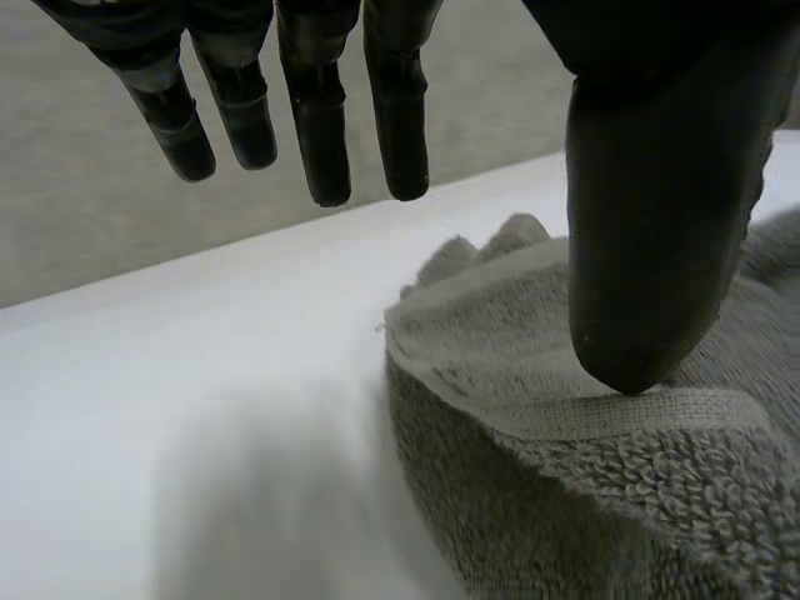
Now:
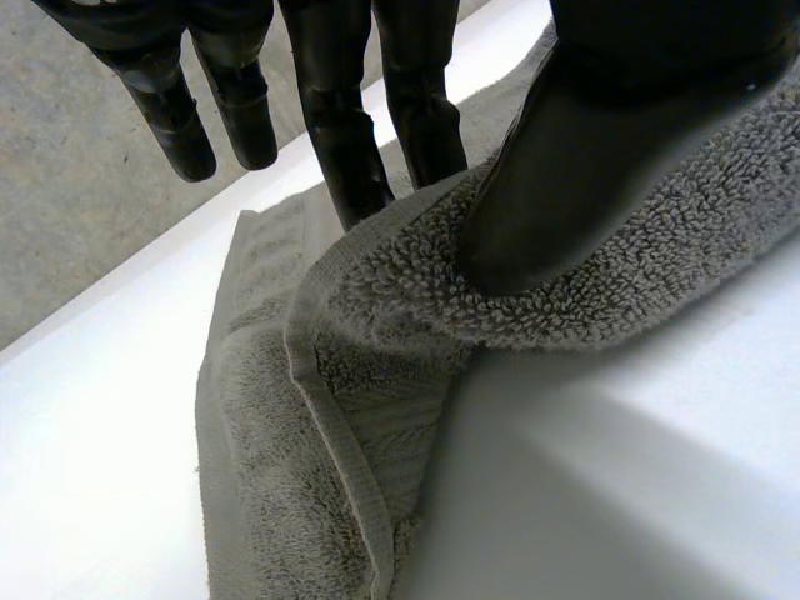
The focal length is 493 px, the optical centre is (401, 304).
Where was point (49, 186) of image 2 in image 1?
[98, 181]
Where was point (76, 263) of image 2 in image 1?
[92, 256]
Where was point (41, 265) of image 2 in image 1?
[58, 248]
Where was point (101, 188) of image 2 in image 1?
[145, 197]
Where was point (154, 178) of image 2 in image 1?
[197, 204]
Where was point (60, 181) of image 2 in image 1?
[110, 180]
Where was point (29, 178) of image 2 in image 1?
[84, 167]
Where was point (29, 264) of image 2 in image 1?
[47, 243]
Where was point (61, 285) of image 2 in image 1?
[68, 272]
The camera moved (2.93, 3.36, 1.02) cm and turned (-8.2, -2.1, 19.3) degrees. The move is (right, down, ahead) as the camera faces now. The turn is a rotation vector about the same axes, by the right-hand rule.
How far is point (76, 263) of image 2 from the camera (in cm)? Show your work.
In image 1: (92, 256)
Lens distortion: small
With the camera's turn undone = (92, 256) rotated by (8.2, 2.1, -19.3) degrees = (104, 288)
Shift in x = 104 - 76 = 28 px
Pixels from centre = 104 - 401 = -297 px
Depth = (focal length * move right - pixels from centre * move ahead) / shift = (493 * 2.93 - (-297) * 1.02) / 28 = (1444.49 - (-302.94)) / 28 = 1747.43 / 28 = 62.4 cm
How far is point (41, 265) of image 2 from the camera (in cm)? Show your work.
In image 1: (58, 248)
Lens distortion: small
With the camera's turn undone = (58, 248) rotated by (8.2, 2.1, -19.3) degrees = (70, 292)
Shift in x = 70 - 41 = 29 px
Pixels from centre = 70 - 401 = -331 px
Depth = (focal length * move right - pixels from centre * move ahead) / shift = (493 * 2.93 - (-331) * 1.02) / 29 = (1444.49 - (-337.62)) / 29 = 1782.11 / 29 = 61.5 cm
